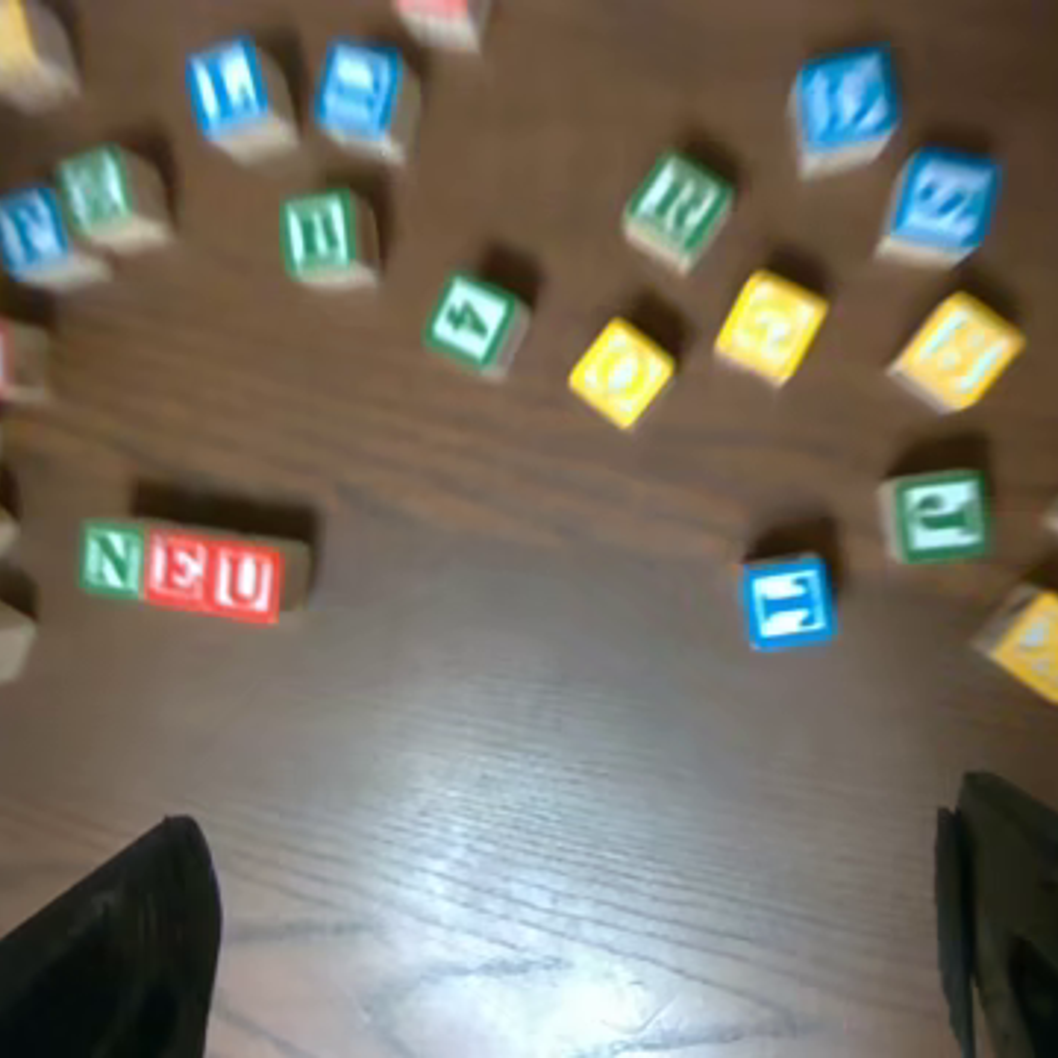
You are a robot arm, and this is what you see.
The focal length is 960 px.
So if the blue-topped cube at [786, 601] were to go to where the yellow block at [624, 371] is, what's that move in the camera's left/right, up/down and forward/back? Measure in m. Left by 0.059 m, up by 0.086 m, forward by 0.007 m
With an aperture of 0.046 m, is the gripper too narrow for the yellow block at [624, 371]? Nope
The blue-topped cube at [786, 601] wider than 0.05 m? Nope
